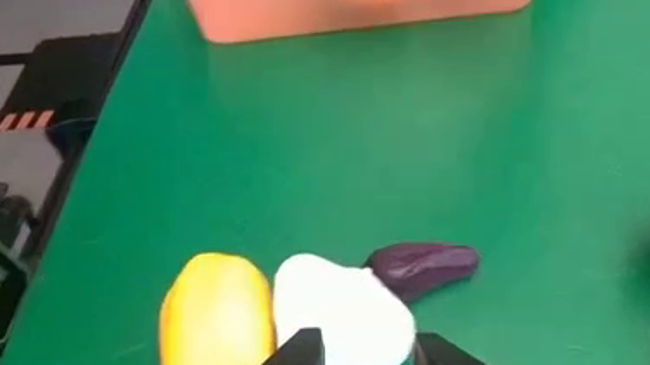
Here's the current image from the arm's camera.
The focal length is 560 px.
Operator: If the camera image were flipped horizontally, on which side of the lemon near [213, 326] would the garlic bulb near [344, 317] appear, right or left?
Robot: left
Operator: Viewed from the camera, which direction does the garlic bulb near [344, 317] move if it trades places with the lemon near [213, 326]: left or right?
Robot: left
